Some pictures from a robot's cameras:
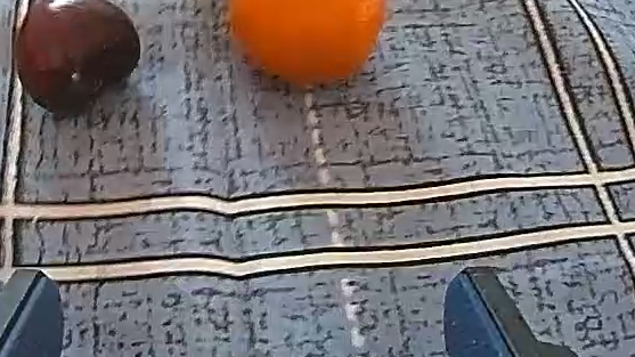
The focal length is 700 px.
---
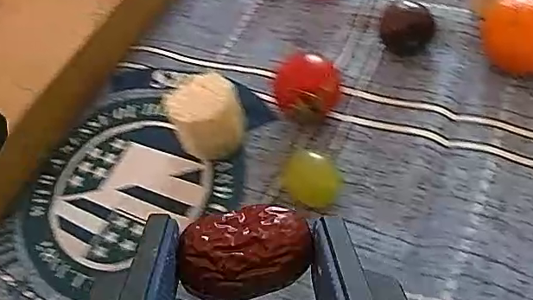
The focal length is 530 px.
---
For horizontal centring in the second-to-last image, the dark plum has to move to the right.
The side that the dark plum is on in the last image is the right.
